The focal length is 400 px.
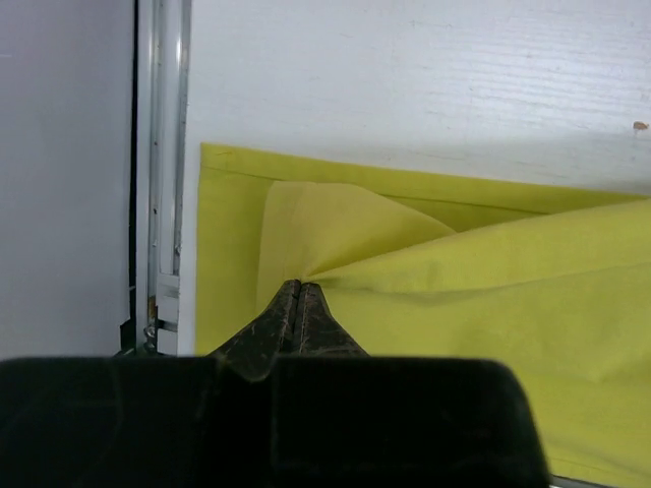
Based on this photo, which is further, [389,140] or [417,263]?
[389,140]

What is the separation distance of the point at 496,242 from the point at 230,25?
0.622 ft

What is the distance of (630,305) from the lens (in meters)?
0.210

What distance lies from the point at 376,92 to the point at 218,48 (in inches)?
3.82

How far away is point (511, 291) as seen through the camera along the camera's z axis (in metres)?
0.216

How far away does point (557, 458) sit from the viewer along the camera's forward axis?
9.98 inches

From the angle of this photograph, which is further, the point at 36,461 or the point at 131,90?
the point at 131,90

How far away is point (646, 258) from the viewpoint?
0.636 feet

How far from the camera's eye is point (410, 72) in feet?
0.713

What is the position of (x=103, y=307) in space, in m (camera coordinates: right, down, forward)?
(-0.164, 0.046, 0.303)

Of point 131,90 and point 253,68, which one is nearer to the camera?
point 253,68

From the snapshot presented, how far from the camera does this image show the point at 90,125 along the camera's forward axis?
0.260m

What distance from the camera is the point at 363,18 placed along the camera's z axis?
0.214 m

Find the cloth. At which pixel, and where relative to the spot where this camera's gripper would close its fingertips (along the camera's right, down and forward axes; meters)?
(478, 285), offset (0.086, 0.002, 0.052)

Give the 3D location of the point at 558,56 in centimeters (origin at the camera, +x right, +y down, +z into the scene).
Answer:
(12.4, -9.8, 20.2)

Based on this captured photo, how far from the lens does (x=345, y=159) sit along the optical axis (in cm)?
23.7

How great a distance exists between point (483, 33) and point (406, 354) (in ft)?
0.589

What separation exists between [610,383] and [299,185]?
211 mm
